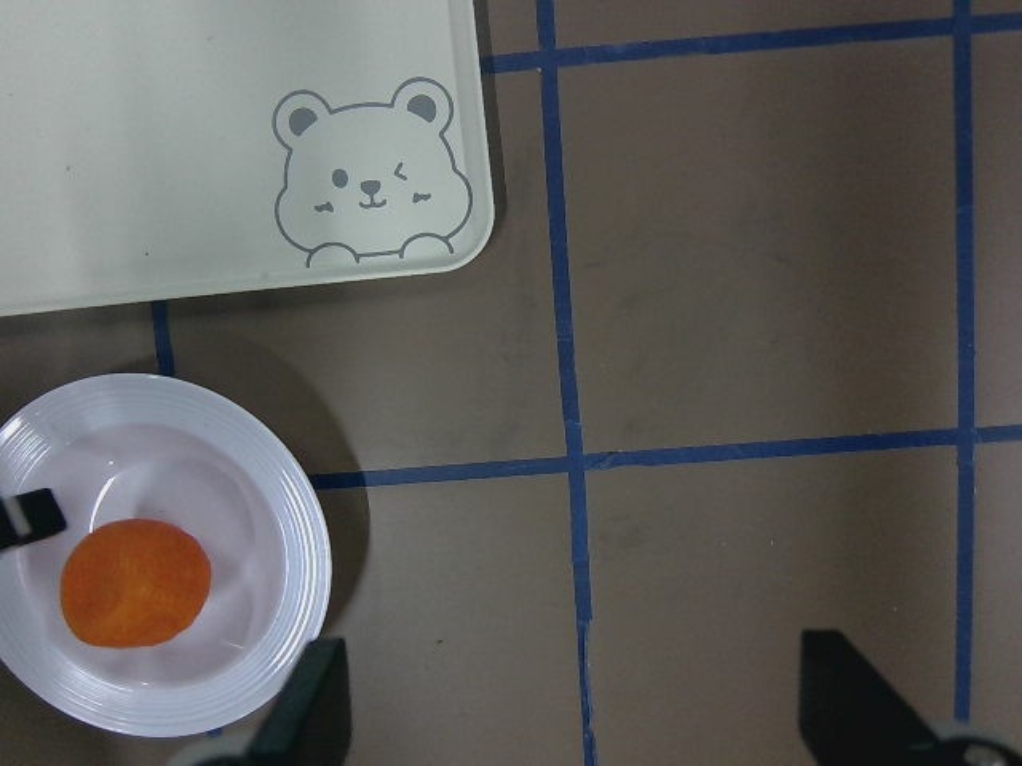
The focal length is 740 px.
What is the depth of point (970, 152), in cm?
42.6
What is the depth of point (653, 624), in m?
0.47
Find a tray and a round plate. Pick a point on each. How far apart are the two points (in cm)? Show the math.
Tray: pixel (200, 147), depth ≈ 43.4 cm
Round plate: pixel (122, 446), depth ≈ 44.5 cm
Gap in the image plane ≈ 18.3 cm
Depth gap = 44.5 − 43.4 = 1.1 cm
Straight-line distance = √(gap in the image plane² + depth gap²) = √(18.3² + 1.1²) = 18.3 cm
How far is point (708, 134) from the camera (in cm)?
42.8
